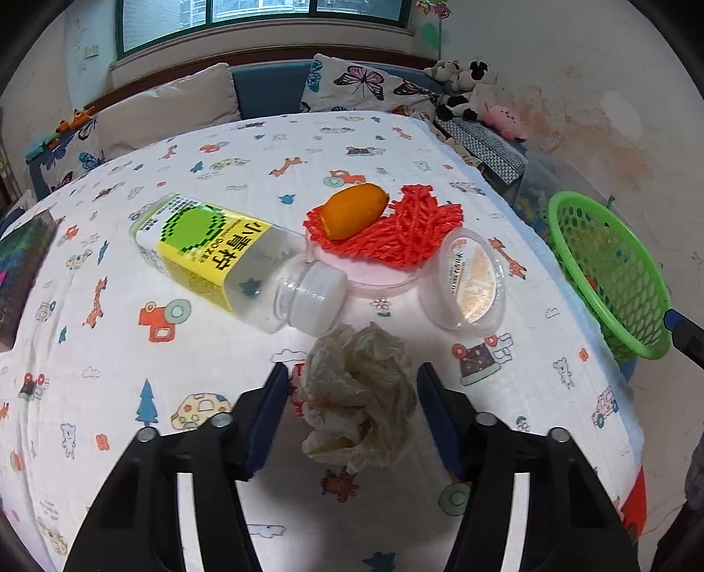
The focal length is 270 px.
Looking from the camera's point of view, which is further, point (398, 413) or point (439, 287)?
point (439, 287)

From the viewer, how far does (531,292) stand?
0.668 ft

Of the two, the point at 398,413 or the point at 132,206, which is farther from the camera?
the point at 132,206

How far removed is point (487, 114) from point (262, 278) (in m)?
1.25

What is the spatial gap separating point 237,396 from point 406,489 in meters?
0.10

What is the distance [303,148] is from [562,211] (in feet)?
1.23

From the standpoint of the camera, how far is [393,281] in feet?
0.63

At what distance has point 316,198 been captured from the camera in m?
0.24

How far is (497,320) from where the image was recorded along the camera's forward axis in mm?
179

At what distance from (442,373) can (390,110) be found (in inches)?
44.16

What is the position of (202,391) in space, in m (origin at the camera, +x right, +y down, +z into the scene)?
(-0.086, 0.053, 0.133)

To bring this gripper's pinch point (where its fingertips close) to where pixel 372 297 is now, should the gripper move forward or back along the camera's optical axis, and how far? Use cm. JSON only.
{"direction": "forward", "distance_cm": 5.3}

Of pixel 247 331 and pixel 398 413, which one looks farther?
pixel 247 331

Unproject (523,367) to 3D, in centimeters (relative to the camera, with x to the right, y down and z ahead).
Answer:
(12.4, 4.8, 16.2)

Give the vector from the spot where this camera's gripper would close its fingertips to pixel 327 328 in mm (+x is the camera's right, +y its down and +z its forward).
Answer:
(-13, -18, 25)

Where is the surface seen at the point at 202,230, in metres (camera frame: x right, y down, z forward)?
(-0.090, -0.042, 0.143)

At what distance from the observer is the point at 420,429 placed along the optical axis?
0.442 ft

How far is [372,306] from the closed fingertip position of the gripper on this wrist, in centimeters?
5.9

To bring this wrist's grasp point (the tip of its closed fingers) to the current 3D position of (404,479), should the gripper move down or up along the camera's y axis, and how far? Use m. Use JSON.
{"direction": "down", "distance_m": 0.060}

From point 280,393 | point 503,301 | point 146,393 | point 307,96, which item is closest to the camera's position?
point 280,393

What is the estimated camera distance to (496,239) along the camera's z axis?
0.24m

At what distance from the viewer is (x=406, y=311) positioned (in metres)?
0.18

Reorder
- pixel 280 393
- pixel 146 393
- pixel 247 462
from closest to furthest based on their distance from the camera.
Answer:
pixel 247 462, pixel 280 393, pixel 146 393

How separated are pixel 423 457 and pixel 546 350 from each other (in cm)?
13.1

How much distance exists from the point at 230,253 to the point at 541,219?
2.906ft

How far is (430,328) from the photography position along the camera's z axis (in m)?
0.17

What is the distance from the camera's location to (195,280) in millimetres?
141
